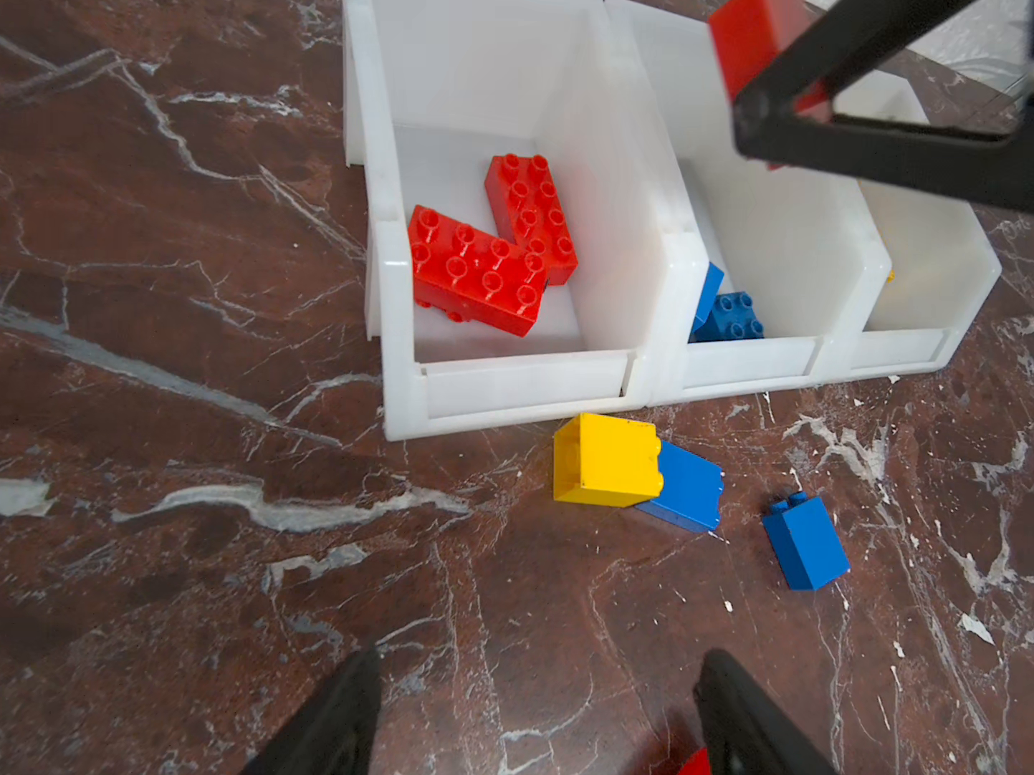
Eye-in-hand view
Relative to where the blue brick at pixel (729,325) is in the frame, is the yellow lego at pixel (605,448) up or down?
Down.
For the yellow lego at pixel (605,448) to end up at the blue lego at pixel (801,531), does it shift right or left?
Right.
In terms of width, is the blue lego at pixel (801,531) larger than 0.015m?
Yes.
The spot occupied by the blue brick at pixel (729,325) is where the blue lego at pixel (801,531) needs to end up; what move in the camera's left/right, up/down and forward/back directions gets it there? In meters, please.
Left: 0.031m / up: 0.104m / forward: 0.017m.
